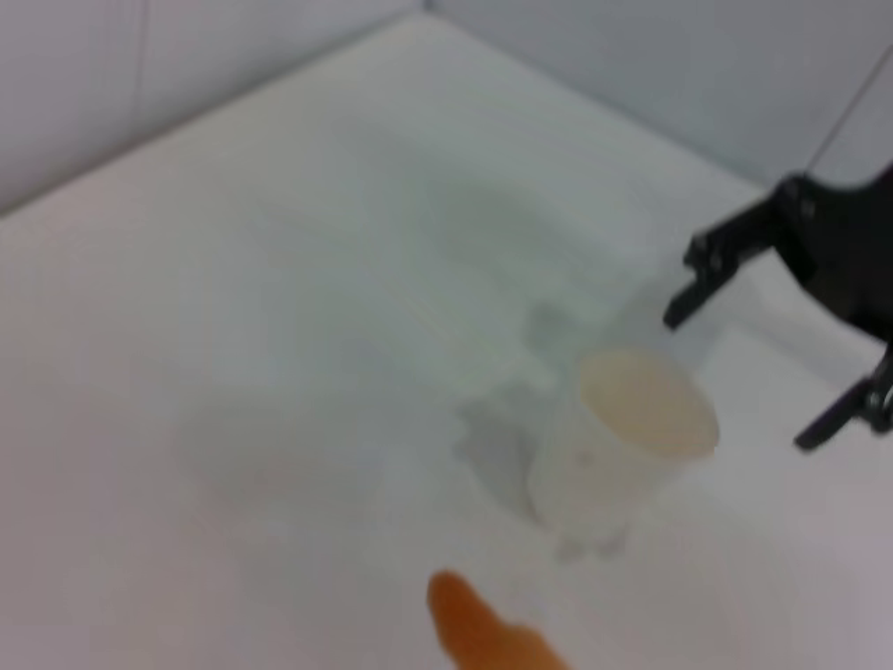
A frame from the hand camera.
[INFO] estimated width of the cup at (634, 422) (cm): 6
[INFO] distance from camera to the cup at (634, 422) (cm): 41
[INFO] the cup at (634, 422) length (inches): 4
